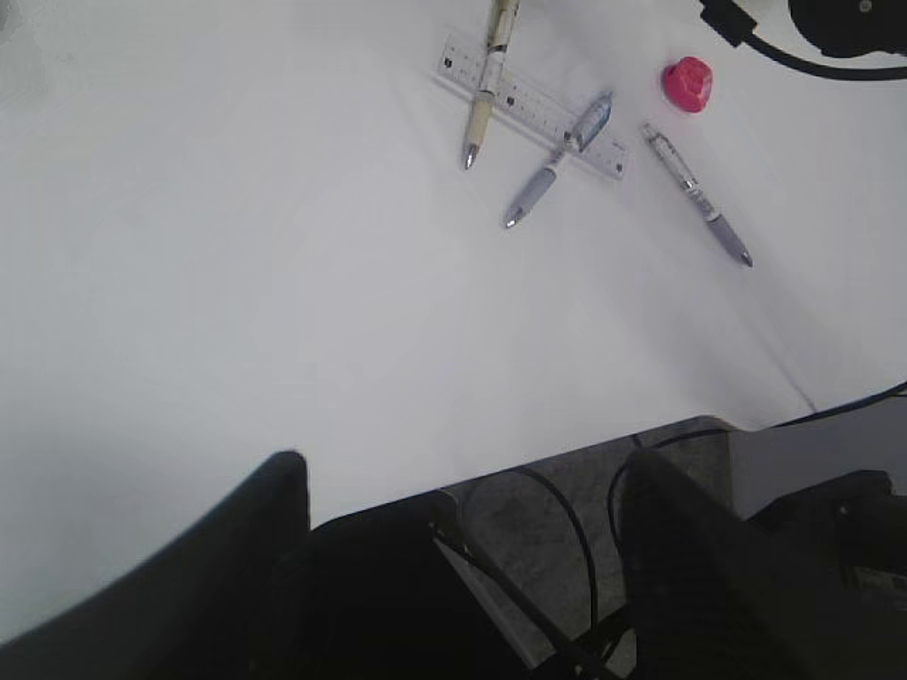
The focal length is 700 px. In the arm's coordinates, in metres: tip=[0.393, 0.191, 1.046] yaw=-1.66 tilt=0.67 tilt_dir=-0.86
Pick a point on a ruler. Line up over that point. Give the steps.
Ruler: pixel (520, 102)
Going straight down, the gripper lands at: (198, 419)
Error right in the image: about 0.208 m
Error up in the image: about 0.219 m
Image right, in the arm's axes = (cos(yaw), sin(yaw)) = (cos(-1.66), sin(-1.66)) = (-0.089, -0.996)
Image up, in the arm's axes = (-sin(yaw), cos(yaw)) = (0.996, -0.089)
Move = error right * image right + error up * image up = 0.208 * (-0.089, -0.996) + 0.219 * (0.996, -0.089) = (0.200, -0.227) m
Target = tip + move = (0.393, 0.191) + (0.200, -0.227) = (0.593, -0.036) m
Length of the move = sqrt(0.200^2 + (-0.227)^2) = 0.303 m
Already lined up (within 0.02 m)? 0.303 >= 0.02, so no
